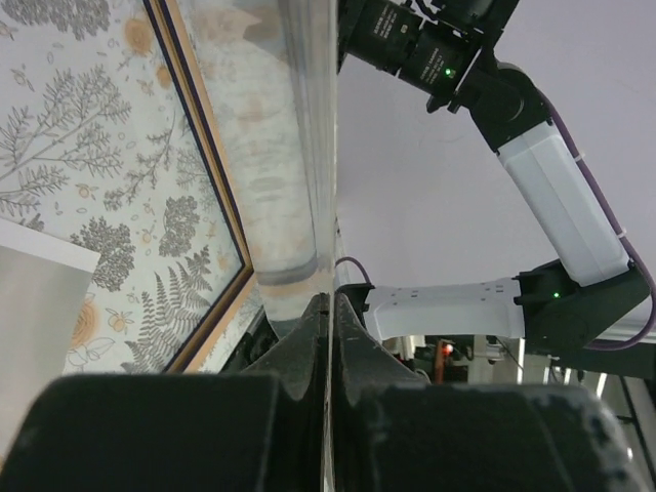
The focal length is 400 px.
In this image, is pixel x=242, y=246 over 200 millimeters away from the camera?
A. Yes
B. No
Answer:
A
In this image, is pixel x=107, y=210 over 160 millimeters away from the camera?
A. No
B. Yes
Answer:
B
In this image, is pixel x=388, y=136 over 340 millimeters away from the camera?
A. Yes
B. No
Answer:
A
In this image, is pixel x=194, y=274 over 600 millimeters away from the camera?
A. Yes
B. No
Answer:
B
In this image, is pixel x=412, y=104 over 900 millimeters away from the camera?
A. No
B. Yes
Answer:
A
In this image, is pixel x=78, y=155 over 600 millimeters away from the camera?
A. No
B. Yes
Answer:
A
